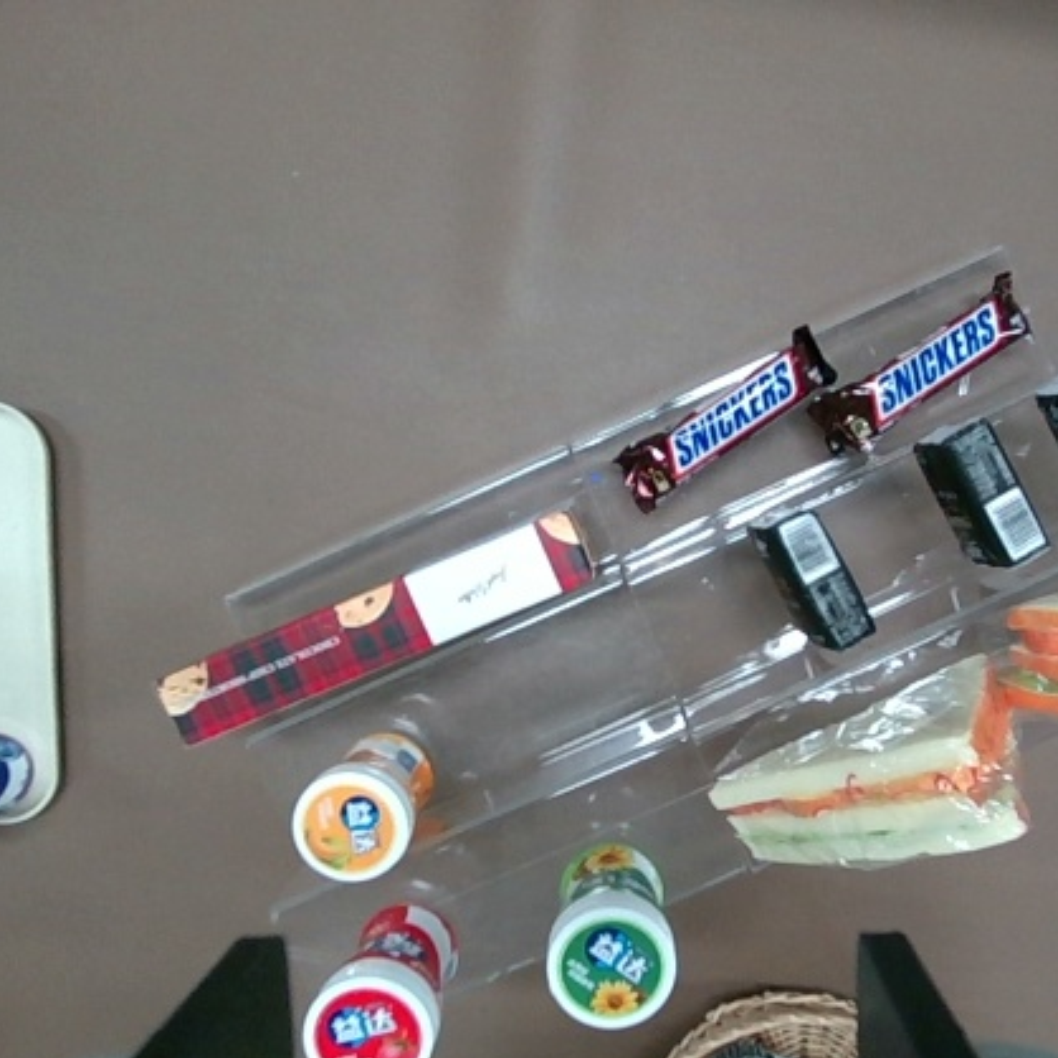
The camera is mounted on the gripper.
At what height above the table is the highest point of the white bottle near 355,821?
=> ~17.2 cm.
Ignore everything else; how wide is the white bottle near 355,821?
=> ~5.2 cm.
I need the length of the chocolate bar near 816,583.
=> ~7.0 cm.
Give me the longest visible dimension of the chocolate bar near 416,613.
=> ~23.8 cm.
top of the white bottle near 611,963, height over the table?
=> ~23.1 cm.
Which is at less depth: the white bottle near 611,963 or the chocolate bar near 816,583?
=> The white bottle.
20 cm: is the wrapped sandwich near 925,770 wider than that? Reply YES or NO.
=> NO.
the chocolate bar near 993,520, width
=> ~3.9 cm.
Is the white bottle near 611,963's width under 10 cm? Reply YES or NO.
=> YES.
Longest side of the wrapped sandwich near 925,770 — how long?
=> ~13.5 cm.
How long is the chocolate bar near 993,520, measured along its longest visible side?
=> ~7.6 cm.
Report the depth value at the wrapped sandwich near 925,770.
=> ~39.4 cm.
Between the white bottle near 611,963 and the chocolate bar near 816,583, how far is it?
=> ~20.4 cm.
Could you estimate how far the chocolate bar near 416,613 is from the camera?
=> ~51.2 cm.
